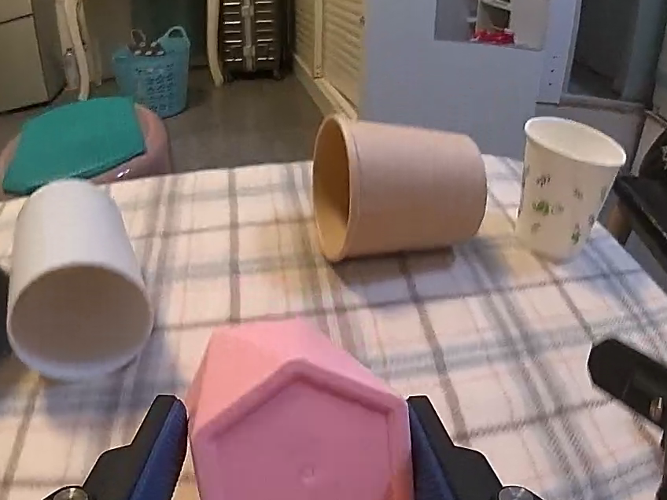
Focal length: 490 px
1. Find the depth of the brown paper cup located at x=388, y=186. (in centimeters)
~25.0 cm.
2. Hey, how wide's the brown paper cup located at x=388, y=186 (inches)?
~2.8 in.
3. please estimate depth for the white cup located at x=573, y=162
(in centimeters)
~24.7 cm.
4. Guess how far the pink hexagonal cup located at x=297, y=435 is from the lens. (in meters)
~0.100 m.
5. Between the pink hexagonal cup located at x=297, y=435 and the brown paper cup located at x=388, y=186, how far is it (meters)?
~0.180 m.
